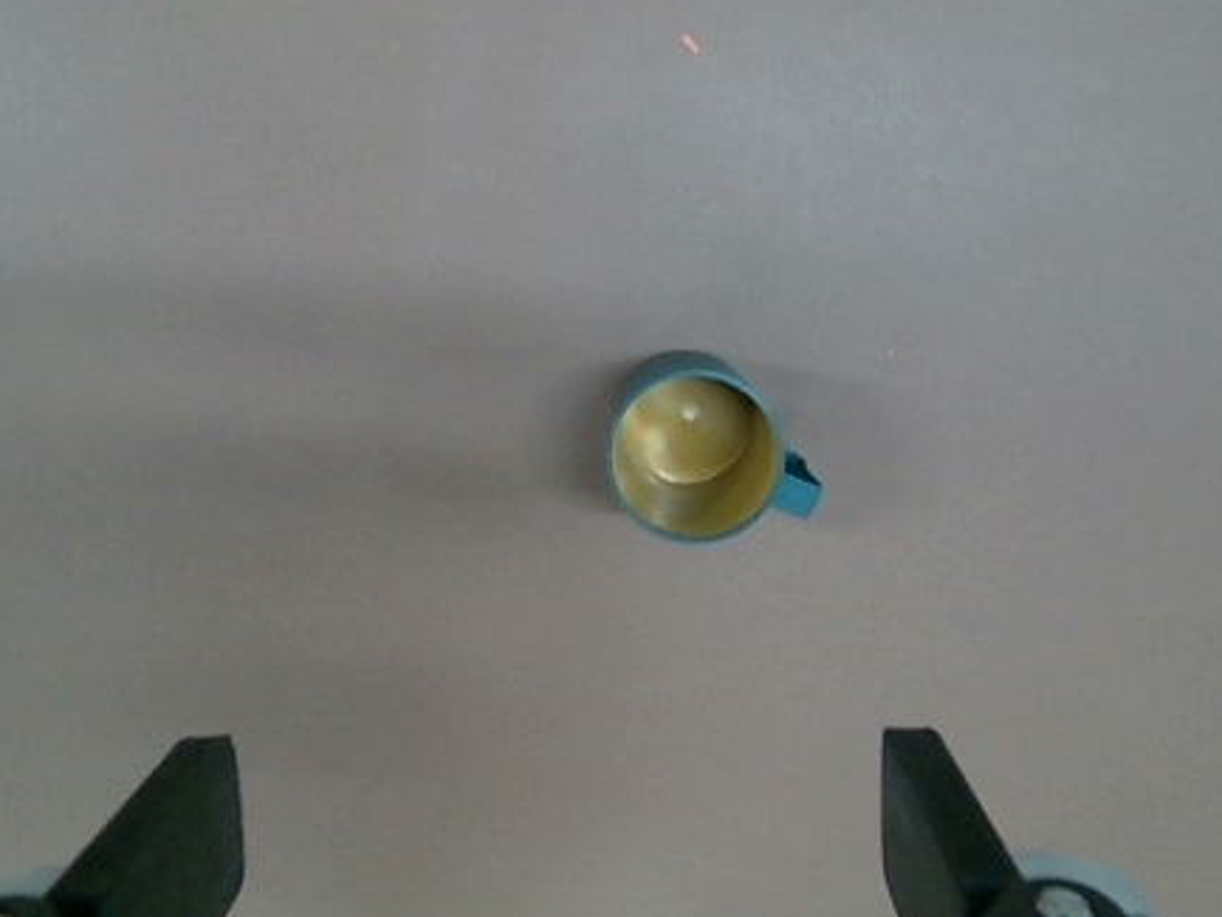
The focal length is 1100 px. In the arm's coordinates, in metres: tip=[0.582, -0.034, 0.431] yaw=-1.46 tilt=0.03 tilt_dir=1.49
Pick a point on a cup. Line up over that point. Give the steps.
Cup: pixel (698, 455)
Where the gripper would land: (631, 381)
Gap right in the image ≈ 0.035 m
Gap up in the image ≈ -0.040 m
Image right, in the arm's axes = (cos(yaw), sin(yaw)) = (cos(-1.46), sin(-1.46)) = (0.111, -0.994)
Image up, in the arm's axes = (-sin(yaw), cos(yaw)) = (0.994, 0.111)
Move = gap right · image right + gap up · image up = 0.035 · (0.111, -0.994) + (-0.040) · (0.994, 0.111) = (-0.036, -0.039) m
Goal = tip + move = (0.582, -0.034) + (-0.036, -0.039) = (0.546, -0.073) m
Distance to move = √((-0.036)² + (-0.039)²) = 0.053 m
Lined up before the move (within 0.02 m)? 0.053 ≥ 0.02, so no
